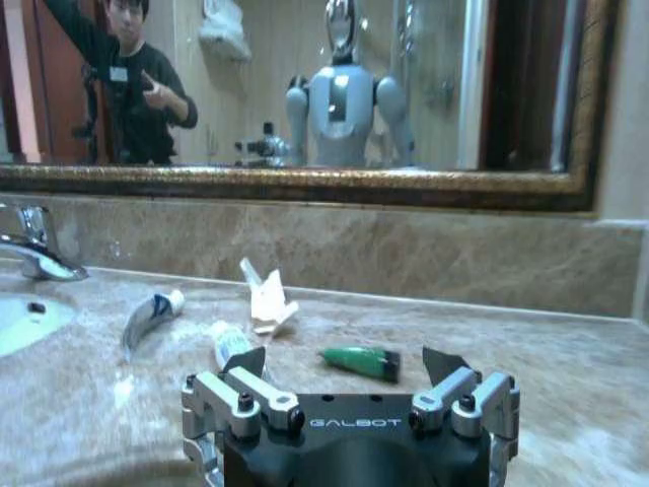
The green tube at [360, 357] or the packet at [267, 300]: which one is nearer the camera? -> The green tube.
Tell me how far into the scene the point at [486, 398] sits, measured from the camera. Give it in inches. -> 5.2 in.
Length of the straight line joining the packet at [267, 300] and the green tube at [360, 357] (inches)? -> 8.0 in.
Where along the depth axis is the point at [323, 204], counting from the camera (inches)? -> 24.7 in.
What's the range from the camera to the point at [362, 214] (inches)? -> 24.2 in.
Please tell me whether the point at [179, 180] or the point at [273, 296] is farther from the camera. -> The point at [179, 180].
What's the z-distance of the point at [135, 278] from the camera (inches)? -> 27.7 in.
